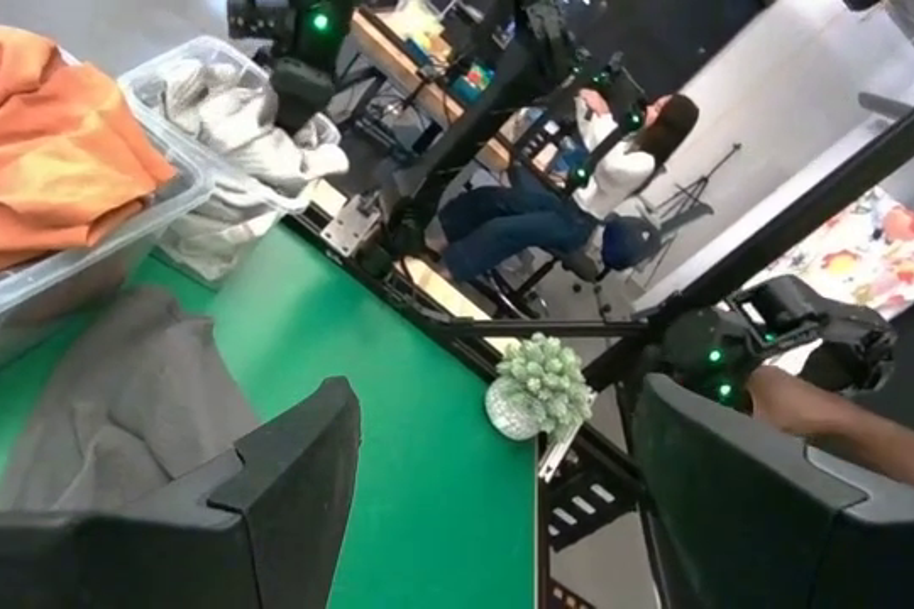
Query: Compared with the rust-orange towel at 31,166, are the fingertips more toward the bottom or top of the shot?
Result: bottom
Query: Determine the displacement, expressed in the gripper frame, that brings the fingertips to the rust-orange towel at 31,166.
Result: left: 26.9 centimeters, up: 2.4 centimeters, forward: 25.0 centimeters
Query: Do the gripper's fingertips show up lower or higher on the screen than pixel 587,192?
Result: lower
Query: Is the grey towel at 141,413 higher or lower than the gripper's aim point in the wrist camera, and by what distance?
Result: down: 17.8 centimeters
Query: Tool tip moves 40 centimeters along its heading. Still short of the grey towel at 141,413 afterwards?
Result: no
